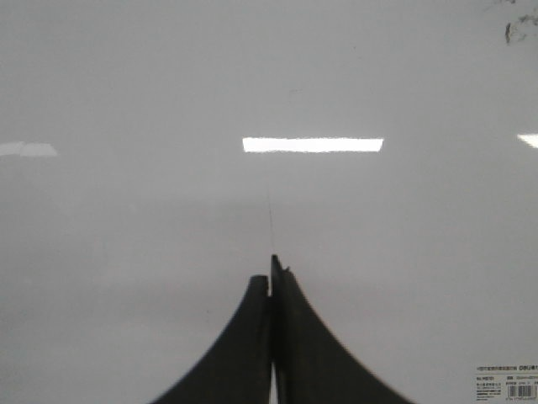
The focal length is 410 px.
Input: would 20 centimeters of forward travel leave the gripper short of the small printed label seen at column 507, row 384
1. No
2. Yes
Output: 1
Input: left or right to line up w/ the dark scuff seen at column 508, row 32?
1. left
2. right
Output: 2
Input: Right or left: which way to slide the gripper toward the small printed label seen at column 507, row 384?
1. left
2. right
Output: 2
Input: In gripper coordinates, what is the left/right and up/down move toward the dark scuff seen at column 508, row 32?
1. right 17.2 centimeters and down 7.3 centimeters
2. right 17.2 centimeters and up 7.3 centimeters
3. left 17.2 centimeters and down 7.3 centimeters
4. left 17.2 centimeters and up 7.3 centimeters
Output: 2
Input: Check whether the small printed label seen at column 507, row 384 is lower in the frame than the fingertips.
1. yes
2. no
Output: 1
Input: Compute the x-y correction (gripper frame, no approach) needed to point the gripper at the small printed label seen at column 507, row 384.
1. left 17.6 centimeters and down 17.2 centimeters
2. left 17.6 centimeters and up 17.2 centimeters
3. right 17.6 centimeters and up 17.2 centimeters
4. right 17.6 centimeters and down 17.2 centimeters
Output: 4
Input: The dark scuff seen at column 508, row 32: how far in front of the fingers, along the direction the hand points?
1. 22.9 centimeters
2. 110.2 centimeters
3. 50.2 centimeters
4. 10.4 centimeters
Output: 1
